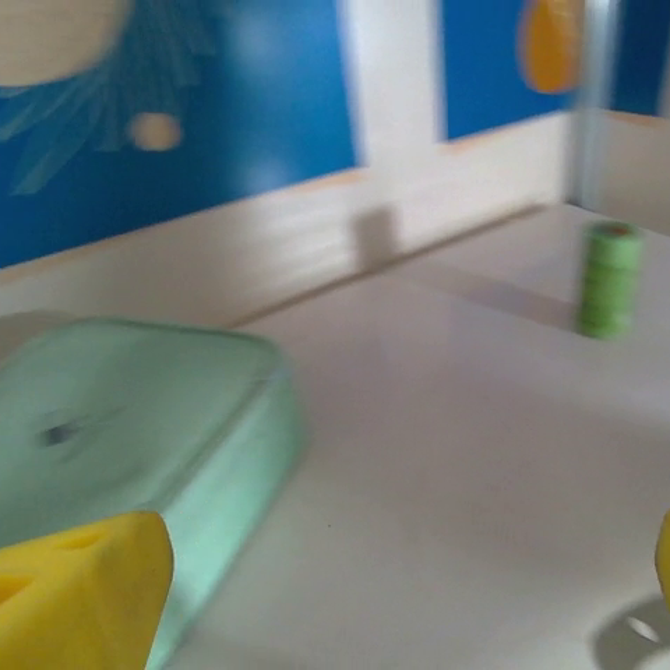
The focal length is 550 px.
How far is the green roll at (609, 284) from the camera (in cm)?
53.1
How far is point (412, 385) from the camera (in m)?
0.514
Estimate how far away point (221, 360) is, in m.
0.413
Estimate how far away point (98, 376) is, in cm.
41.1
